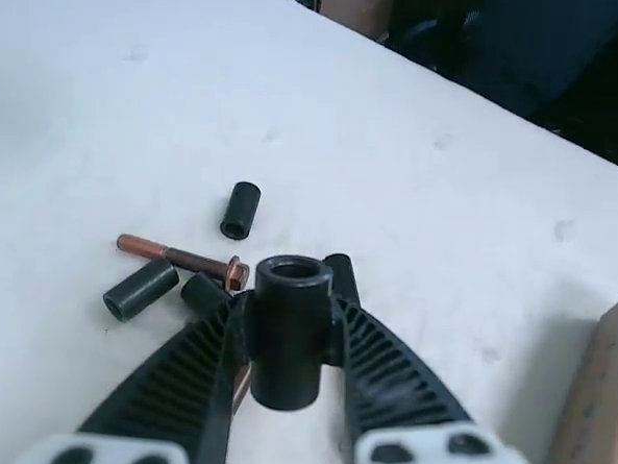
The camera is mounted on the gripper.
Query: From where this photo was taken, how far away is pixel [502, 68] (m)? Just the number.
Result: 0.477
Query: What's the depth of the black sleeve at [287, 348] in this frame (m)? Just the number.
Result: 0.118
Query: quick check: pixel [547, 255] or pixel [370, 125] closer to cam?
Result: pixel [547, 255]
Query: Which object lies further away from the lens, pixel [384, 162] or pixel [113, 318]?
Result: pixel [384, 162]
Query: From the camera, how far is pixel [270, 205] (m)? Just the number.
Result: 0.310
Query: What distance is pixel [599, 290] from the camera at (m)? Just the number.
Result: 0.315
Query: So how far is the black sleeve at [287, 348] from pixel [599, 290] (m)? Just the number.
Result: 0.281
